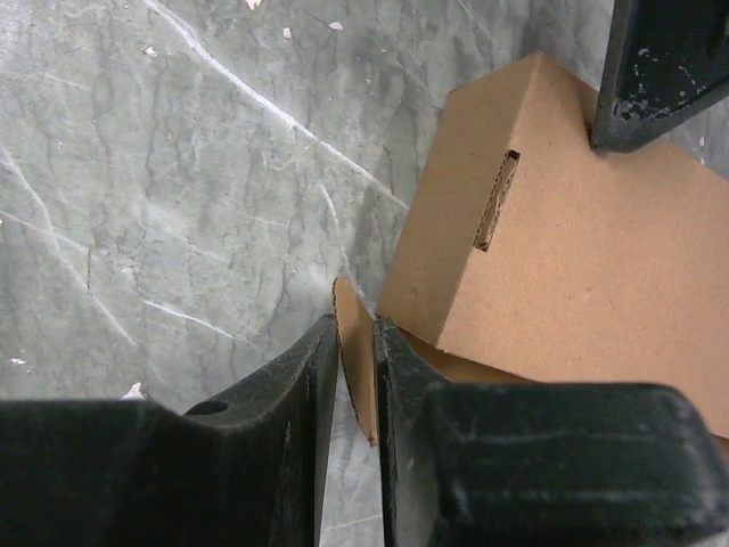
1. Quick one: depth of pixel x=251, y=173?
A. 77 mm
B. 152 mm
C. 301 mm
B. 152 mm
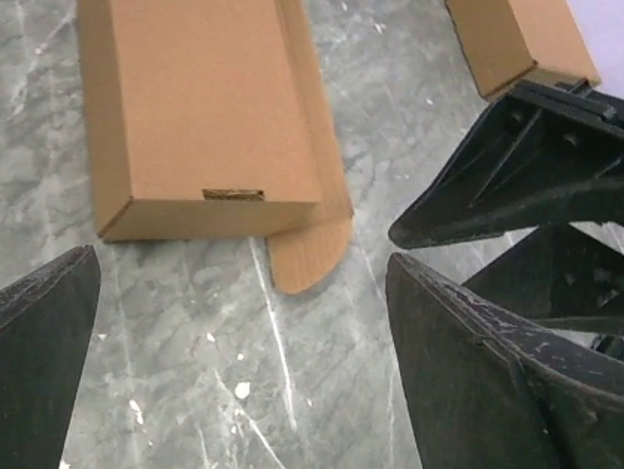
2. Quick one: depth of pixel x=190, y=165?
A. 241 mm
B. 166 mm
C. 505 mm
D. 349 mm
A. 241 mm
